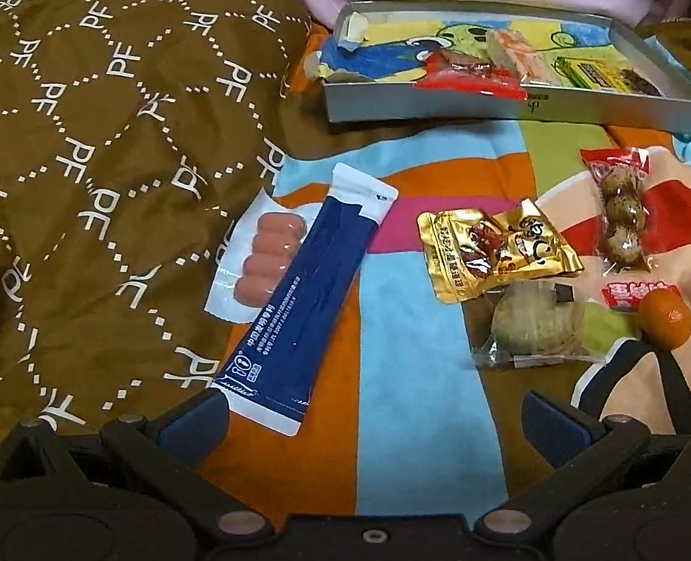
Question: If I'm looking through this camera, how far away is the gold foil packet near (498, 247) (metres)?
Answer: About 0.279 m.

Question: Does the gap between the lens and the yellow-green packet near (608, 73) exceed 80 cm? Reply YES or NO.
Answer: NO.

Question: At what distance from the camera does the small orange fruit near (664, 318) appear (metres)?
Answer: About 0.208 m.

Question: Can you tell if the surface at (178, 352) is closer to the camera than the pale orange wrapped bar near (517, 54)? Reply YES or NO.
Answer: YES.

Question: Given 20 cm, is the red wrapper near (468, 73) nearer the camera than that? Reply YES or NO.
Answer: NO.

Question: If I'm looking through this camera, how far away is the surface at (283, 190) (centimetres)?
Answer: About 34.6 cm.

